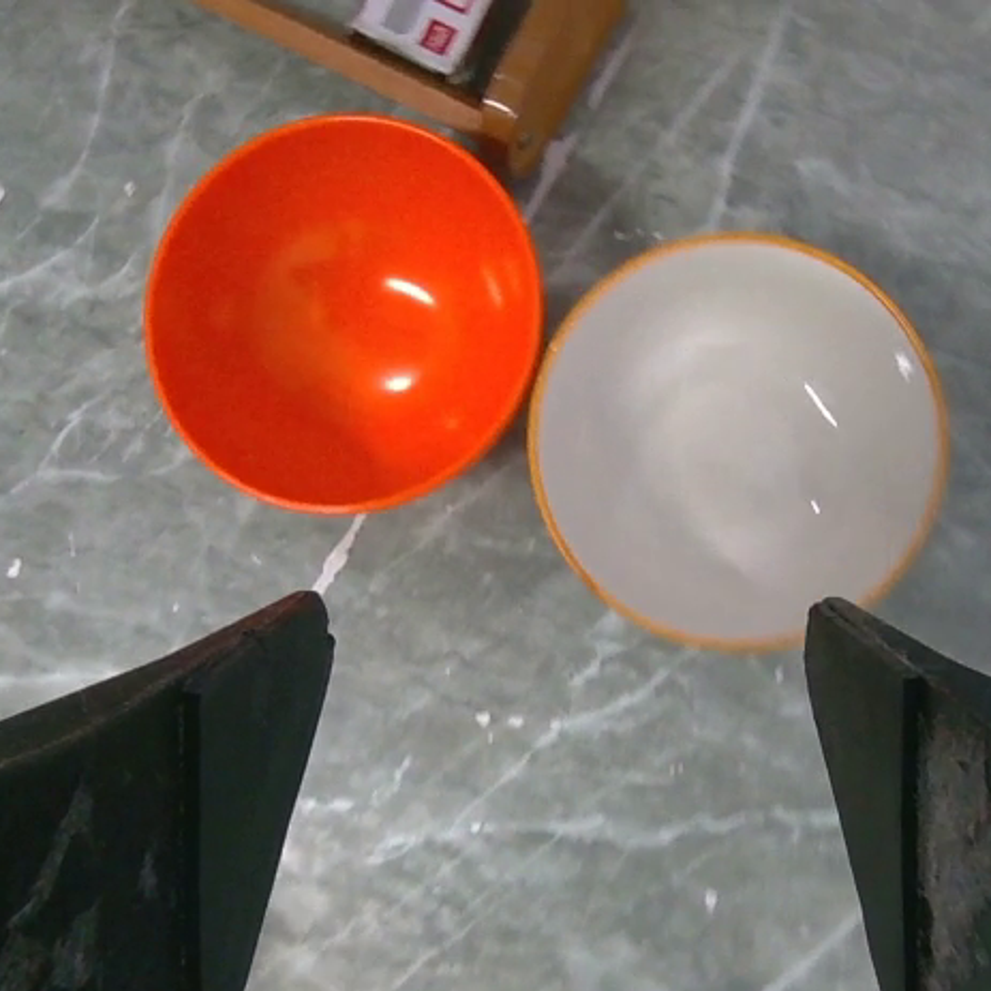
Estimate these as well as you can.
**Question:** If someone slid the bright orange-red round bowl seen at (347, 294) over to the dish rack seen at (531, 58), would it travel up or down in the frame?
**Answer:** up

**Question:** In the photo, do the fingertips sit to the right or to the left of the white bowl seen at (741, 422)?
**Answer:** left

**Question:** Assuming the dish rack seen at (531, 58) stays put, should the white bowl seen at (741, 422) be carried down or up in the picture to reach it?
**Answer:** up

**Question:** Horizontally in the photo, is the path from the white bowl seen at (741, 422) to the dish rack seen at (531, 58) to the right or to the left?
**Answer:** left

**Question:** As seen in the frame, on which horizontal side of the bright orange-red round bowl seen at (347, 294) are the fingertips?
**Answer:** right

